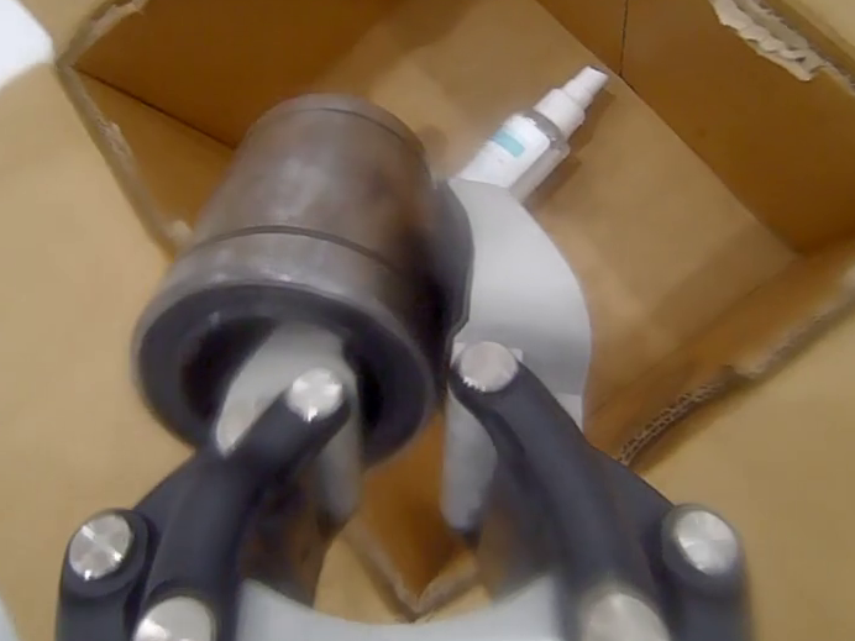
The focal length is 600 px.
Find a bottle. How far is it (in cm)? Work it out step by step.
Location: (526, 147)
Endpoints: (519, 112), (566, 154)
Size in pixels = √((566 − 519)² + (154 − 112)²) = 63 px
Actual size ≈ 3.6 cm
Distance = focal length × actual size ÷ size in pixels = 600 × 3.6 ÷ 63 = 34.3 cm
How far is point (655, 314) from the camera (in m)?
0.336
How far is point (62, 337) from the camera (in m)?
0.242
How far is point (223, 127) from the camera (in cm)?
40.3
